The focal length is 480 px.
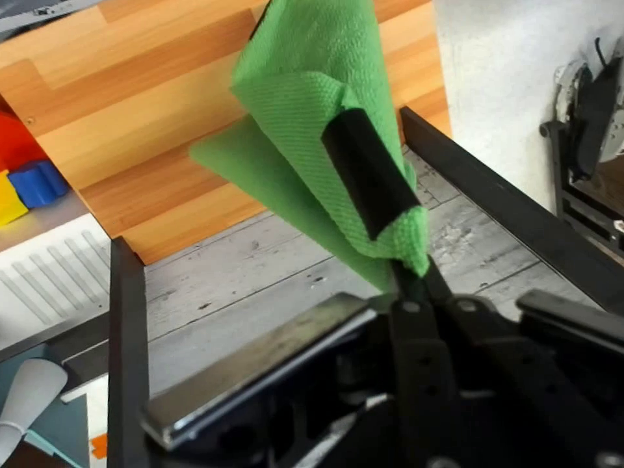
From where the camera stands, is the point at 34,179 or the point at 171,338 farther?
the point at 34,179

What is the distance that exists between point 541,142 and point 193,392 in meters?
1.42

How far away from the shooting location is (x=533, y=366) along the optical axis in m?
0.09

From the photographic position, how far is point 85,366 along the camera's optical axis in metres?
0.49

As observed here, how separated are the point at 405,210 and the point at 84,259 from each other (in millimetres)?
453

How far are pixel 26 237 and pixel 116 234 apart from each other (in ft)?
0.27

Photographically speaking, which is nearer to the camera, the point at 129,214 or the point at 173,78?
the point at 173,78

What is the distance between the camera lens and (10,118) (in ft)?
1.49

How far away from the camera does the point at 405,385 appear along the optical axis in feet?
0.29

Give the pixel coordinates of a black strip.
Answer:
[372,171]

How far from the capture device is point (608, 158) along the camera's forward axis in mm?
1274

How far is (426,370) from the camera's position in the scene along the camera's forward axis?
9.2cm

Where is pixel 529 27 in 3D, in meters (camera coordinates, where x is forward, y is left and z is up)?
(1.126, -0.525, 0.499)

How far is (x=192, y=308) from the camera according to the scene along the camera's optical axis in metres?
0.46

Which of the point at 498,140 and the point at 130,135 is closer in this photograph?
the point at 130,135

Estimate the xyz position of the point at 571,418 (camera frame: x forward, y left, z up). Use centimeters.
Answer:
(7.7, -4.3, -3.1)

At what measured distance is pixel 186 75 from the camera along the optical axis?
0.45 meters

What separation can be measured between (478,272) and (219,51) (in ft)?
0.99
